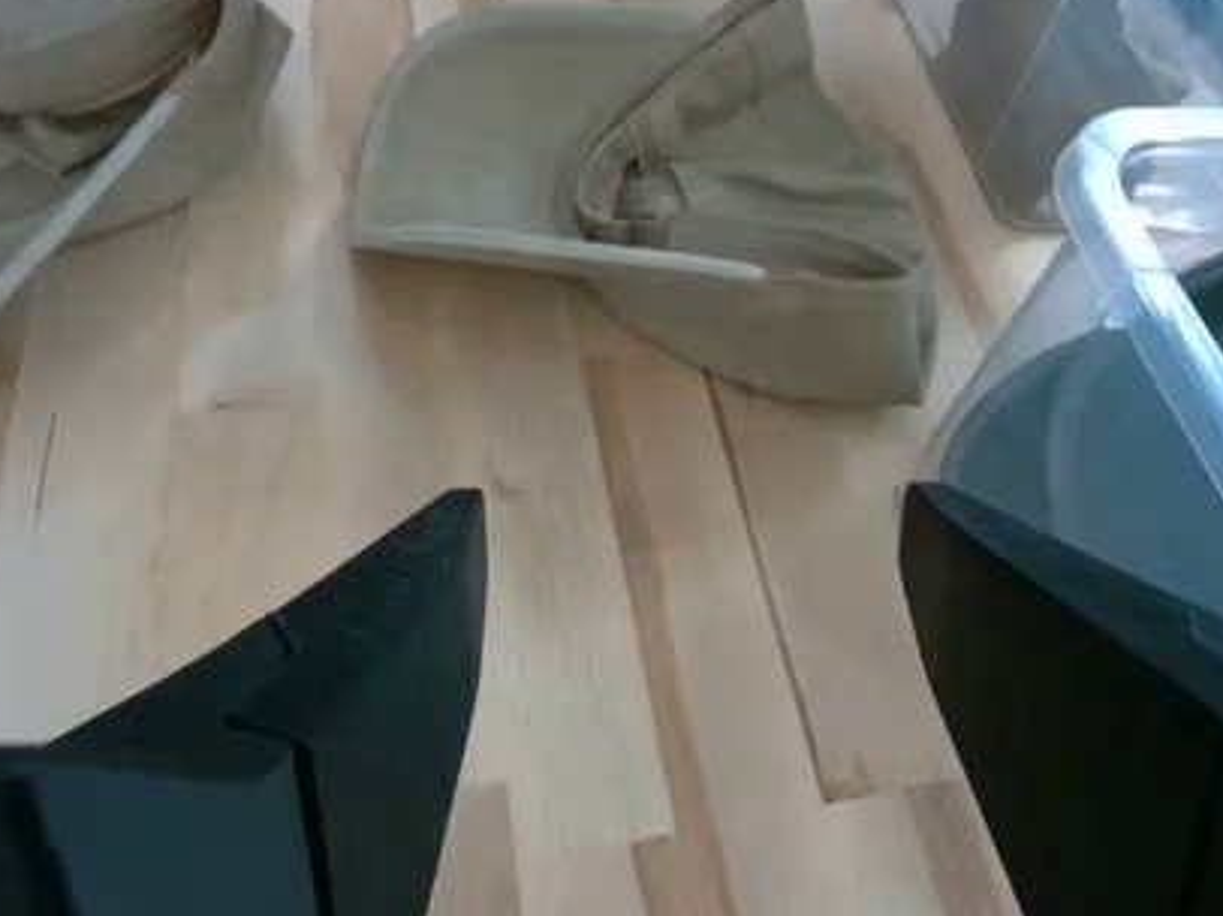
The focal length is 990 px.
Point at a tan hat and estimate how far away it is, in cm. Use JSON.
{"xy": [616, 146], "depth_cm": 38.4}
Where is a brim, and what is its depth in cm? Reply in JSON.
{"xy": [501, 79], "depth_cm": 38.7}
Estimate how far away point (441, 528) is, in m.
0.09
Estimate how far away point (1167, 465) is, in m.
0.20
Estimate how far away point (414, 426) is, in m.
0.32
